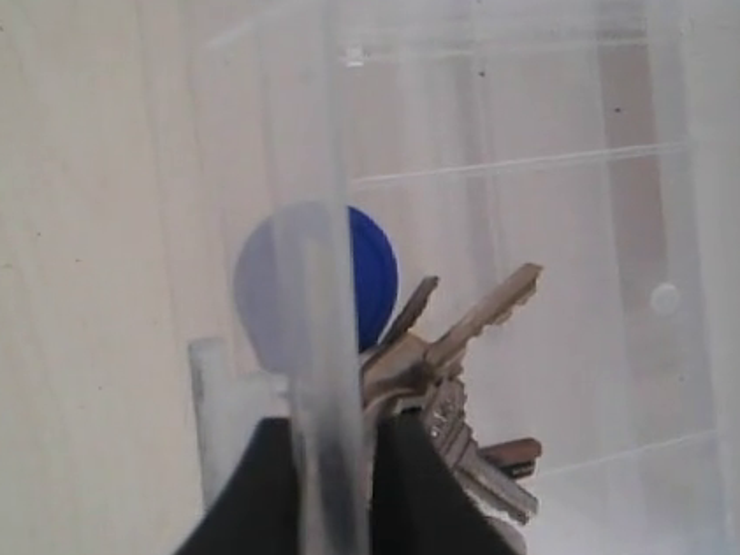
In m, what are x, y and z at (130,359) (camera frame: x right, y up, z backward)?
(-0.089, -0.030, -0.323)

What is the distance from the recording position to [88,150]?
0.31 meters

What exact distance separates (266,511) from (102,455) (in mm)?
252

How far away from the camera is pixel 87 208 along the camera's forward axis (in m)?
0.31

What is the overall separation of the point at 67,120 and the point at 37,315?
0.232 feet

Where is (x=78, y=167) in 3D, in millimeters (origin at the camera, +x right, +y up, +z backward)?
(-105, 40, -310)

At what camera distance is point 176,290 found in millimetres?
325

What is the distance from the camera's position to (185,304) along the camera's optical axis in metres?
0.33

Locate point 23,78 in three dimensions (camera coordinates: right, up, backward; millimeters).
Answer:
(-121, 70, -300)

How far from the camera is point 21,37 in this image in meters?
0.30

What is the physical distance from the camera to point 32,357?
1.019 feet

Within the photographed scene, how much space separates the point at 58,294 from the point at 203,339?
5.5 centimetres

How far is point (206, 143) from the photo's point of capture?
31.9cm

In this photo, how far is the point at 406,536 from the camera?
89 millimetres

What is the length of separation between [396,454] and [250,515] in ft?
0.07

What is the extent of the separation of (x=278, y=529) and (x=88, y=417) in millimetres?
250

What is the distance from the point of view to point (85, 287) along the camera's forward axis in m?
0.32

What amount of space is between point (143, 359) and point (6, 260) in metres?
0.06
